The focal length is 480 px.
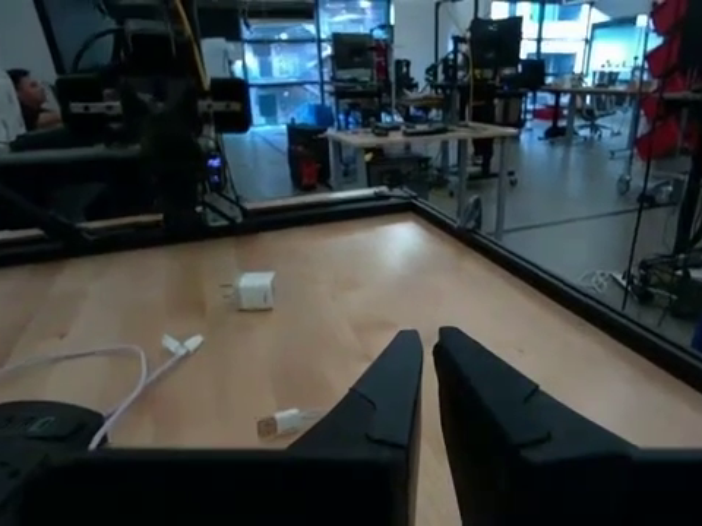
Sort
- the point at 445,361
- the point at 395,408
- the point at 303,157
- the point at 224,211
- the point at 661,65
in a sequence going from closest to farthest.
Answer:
the point at 395,408 → the point at 445,361 → the point at 224,211 → the point at 661,65 → the point at 303,157

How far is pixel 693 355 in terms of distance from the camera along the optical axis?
36.3 centimetres

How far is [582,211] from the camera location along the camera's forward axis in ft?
12.162

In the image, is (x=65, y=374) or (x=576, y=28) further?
(x=576, y=28)

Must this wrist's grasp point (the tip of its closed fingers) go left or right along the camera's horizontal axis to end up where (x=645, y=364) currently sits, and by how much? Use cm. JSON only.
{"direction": "right", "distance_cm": 22.9}

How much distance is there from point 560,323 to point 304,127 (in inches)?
157.69

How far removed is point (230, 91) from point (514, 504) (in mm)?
575

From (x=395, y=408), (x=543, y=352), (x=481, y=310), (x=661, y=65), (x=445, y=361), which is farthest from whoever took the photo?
(x=661, y=65)

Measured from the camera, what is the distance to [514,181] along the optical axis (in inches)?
181.24

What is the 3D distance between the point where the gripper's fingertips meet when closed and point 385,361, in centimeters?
2.7

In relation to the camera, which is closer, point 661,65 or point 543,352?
point 543,352

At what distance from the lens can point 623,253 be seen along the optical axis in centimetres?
287.3

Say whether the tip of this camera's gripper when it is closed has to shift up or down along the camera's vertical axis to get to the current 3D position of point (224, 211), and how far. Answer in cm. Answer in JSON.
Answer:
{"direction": "up", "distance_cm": 9.7}

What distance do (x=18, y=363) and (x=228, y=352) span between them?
0.606ft

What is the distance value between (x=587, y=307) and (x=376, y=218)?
395mm

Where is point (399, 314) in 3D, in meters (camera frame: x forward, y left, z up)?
(0.478, -0.050, -0.053)

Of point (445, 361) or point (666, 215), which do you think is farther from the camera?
point (666, 215)

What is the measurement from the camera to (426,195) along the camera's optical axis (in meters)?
3.641

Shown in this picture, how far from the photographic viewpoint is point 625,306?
228.3 centimetres

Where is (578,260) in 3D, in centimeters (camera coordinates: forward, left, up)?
(281.9, -140.6, 1.3)

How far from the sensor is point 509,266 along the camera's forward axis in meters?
0.565

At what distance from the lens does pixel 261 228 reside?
742 millimetres

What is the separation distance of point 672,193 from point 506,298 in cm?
416.3

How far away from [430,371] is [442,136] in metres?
2.849

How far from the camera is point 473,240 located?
2.108 ft

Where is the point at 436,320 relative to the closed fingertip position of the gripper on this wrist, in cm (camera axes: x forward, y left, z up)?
(35.3, -6.7, -3.8)

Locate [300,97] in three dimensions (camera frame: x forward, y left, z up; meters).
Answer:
(4.753, 0.501, 1.665)
